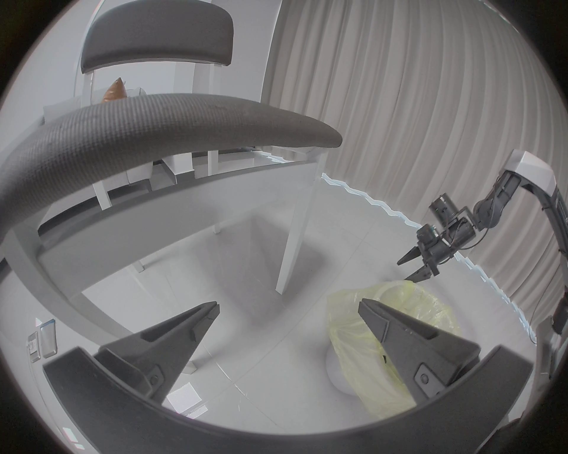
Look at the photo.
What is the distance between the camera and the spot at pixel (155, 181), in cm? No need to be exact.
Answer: Roughly 90 centimetres from the viewpoint.
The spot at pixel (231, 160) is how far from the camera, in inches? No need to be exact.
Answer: The camera is 60 inches from the spot at pixel (231, 160).
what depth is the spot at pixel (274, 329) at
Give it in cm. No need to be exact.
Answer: It's 37 centimetres away.
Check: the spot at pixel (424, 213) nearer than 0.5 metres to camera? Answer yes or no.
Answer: No.
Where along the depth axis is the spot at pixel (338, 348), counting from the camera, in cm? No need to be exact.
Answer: Estimated at 20 centimetres.
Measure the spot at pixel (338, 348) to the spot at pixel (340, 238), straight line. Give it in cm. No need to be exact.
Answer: I get 60 centimetres.
